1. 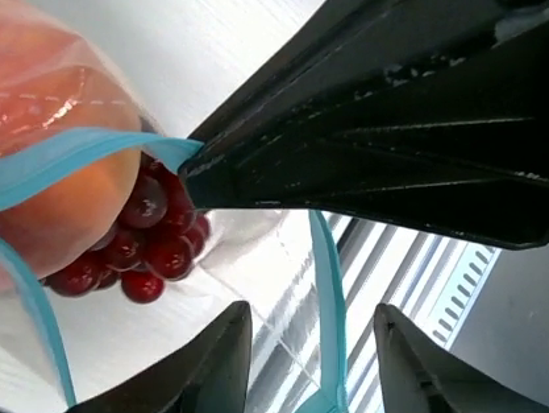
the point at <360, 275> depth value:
374 mm
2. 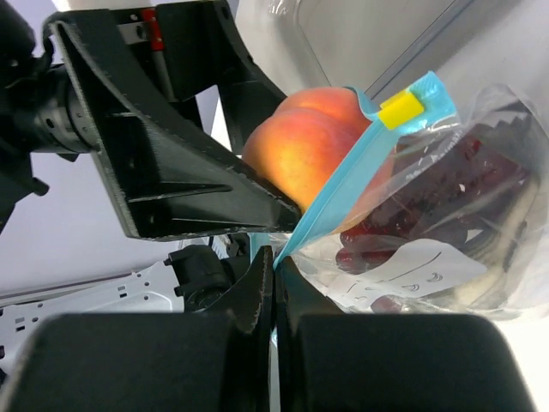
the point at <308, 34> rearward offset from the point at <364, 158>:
292 mm
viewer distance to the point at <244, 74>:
212 mm
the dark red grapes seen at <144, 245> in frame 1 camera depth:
187 mm
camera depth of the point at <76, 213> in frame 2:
645 mm
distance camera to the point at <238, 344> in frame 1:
113 mm
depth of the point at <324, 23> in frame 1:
95 mm
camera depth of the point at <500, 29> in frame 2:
261 mm
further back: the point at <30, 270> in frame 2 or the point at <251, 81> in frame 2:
the point at <30, 270> in frame 2
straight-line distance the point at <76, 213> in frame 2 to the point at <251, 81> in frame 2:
578 mm
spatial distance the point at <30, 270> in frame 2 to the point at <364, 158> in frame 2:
750 mm
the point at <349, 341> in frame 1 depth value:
373 mm
